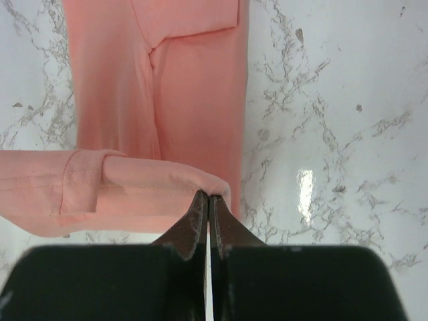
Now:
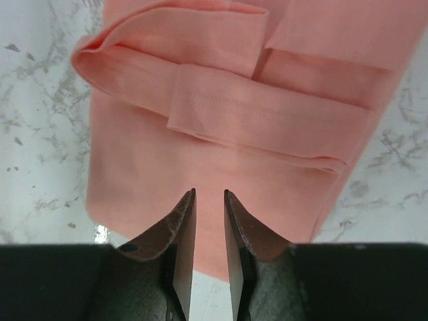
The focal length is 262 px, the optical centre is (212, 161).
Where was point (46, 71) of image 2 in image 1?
[42, 115]
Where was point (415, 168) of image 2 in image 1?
[291, 109]
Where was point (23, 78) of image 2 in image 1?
[25, 124]
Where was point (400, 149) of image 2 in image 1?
[277, 100]
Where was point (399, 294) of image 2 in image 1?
on the gripper
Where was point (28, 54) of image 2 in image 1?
[29, 106]
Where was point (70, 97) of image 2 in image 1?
[60, 128]
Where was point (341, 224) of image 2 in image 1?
[262, 164]
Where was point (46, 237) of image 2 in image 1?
hidden
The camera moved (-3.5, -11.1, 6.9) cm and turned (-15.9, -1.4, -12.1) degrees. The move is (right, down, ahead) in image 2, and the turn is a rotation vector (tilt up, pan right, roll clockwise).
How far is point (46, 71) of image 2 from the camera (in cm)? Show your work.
Same point in image 1: (42, 115)
Lens distortion: small
With the camera's turn undone = (42, 115) rotated by (15.9, 1.4, 12.1) degrees = (55, -3)
Parallax in y = -3 - 71 = -74 px
Pixels from centre = -3 - 161 = -164 px
Depth = (focal length * move down - pixels from centre * move ahead) / parallax = (262 * (-11.1) - (-164) * 6.9) / (-74) = (-2908.2 - (-1131.6)) / (-74) = -1776.6 / (-74) = 24.0 cm
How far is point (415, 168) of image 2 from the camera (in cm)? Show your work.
Same point in image 1: (291, 109)
Lens distortion: small
With the camera's turn undone = (291, 109) rotated by (15.9, 1.4, 12.1) degrees = (324, 48)
Parallax in y = 48 - 168 = -120 px
Pixels from centre = 48 - 161 = -113 px
Depth = (focal length * move down - pixels from centre * move ahead) / parallax = (262 * (-11.1) - (-113) * 6.9) / (-120) = (-2908.2 - (-779.7)) / (-120) = -2128.5 / (-120) = 17.7 cm
